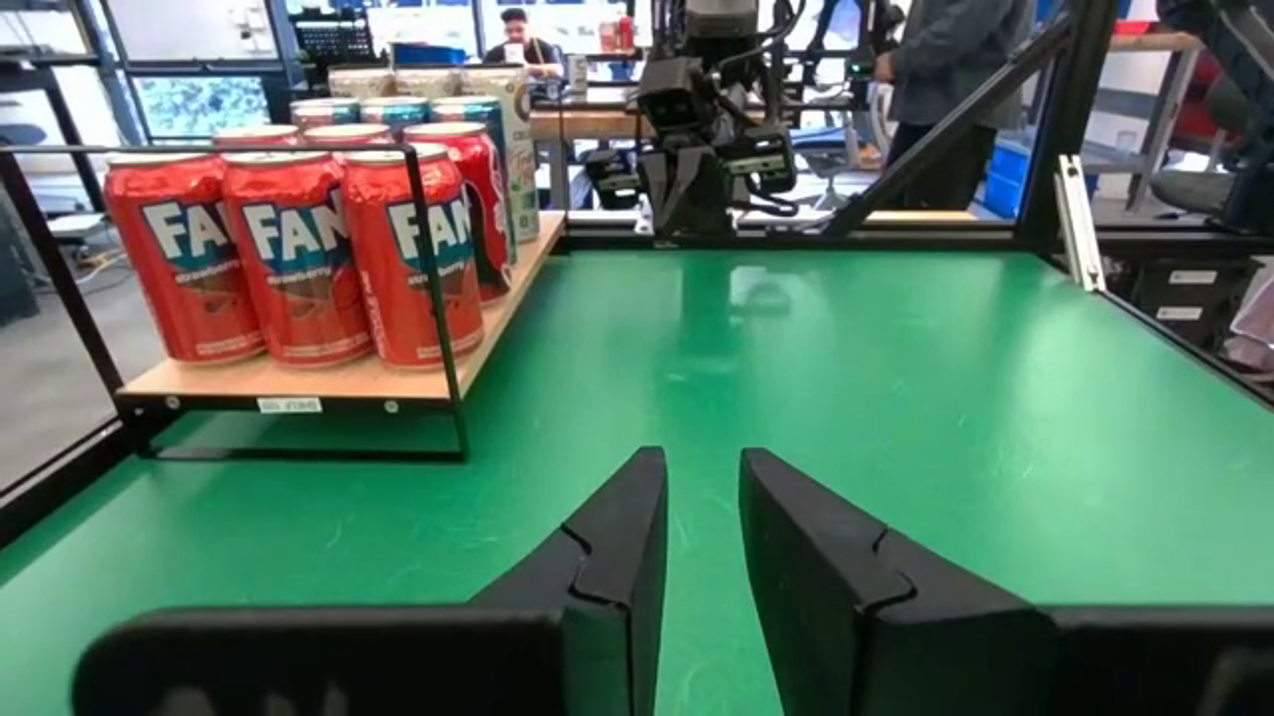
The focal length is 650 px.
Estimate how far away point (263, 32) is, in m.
3.725
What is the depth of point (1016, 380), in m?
0.477
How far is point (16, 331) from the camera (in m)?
2.385
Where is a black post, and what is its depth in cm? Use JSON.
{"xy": [1077, 68], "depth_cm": 66.2}
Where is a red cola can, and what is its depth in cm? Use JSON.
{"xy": [462, 136], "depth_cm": 42.0}
